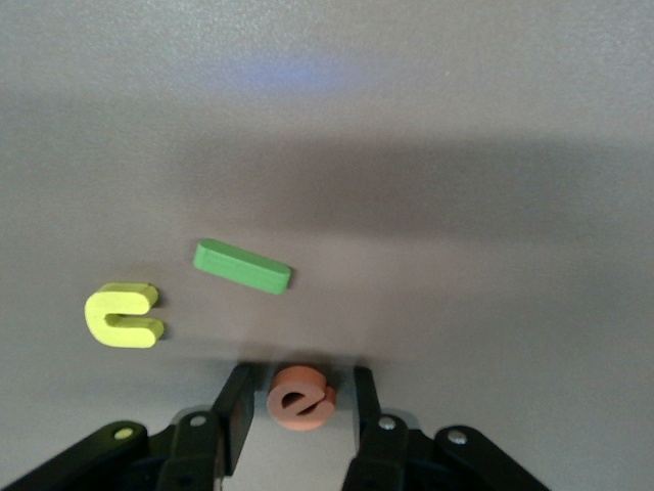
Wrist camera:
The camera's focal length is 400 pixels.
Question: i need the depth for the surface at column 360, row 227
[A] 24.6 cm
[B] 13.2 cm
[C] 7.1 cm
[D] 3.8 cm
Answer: B

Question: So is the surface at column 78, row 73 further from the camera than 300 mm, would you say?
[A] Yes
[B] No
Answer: B

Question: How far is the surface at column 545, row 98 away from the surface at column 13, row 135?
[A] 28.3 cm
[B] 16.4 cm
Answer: B

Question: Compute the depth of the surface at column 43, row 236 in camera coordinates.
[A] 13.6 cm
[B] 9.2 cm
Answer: A

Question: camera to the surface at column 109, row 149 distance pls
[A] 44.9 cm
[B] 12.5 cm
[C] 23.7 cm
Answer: B

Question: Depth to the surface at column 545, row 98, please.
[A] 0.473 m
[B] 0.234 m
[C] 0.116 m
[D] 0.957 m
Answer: C

